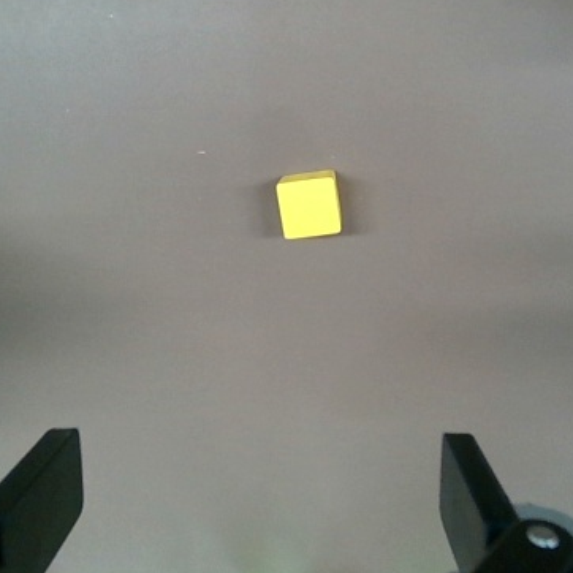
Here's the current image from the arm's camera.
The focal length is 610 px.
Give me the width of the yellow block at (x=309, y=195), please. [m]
0.052
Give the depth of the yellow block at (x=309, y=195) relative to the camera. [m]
0.526
